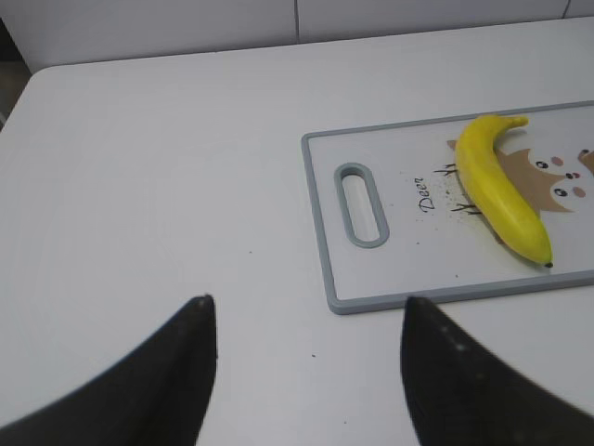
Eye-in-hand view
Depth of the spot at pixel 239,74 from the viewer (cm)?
approx. 63.4 cm
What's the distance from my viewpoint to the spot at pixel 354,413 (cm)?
approx. 33.0 cm
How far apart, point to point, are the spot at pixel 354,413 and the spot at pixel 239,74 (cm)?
approx. 46.7 cm
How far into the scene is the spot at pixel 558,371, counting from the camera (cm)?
approx. 34.4 cm
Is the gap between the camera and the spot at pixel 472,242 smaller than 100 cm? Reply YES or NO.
YES
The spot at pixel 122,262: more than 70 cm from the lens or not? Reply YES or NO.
NO
